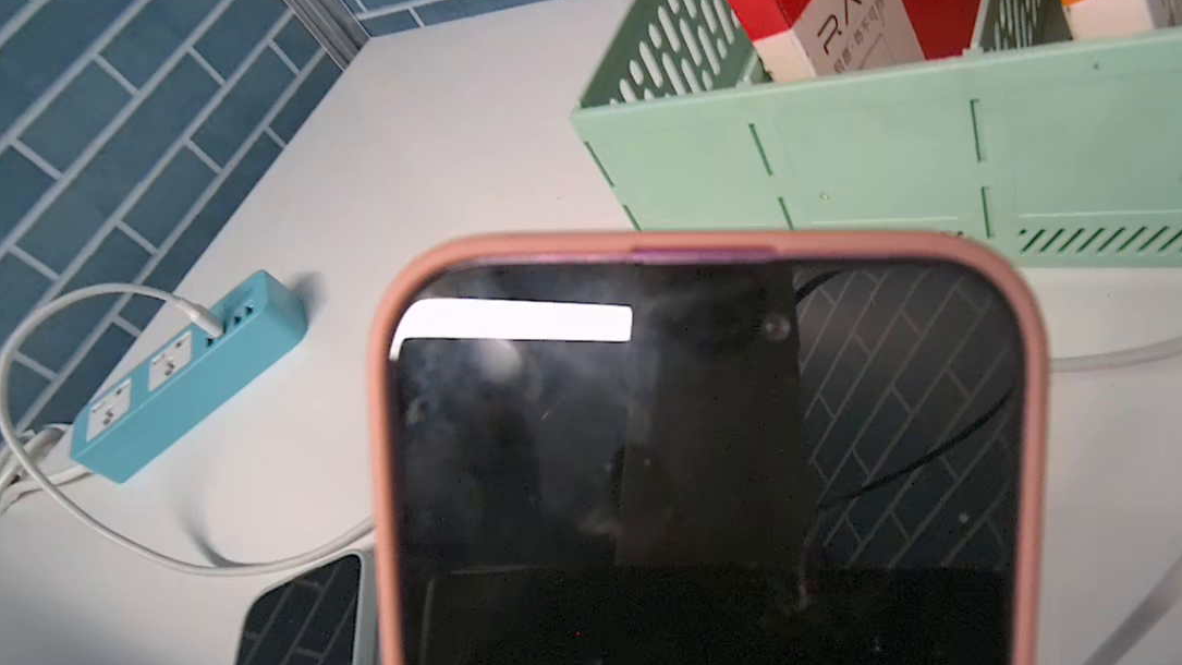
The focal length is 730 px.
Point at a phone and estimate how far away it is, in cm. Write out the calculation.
Location: (711, 439)
Edges: (380, 632), (1033, 632)
Span in the image = 1033 - 380 = 653 px
True span: about 7.5 cm
Distance from the camera = focal length * true span / span in the image = 730 * 7.5 / 653 = 8.4 cm
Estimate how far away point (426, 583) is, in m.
0.083
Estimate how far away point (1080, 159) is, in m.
0.242
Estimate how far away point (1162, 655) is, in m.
0.206
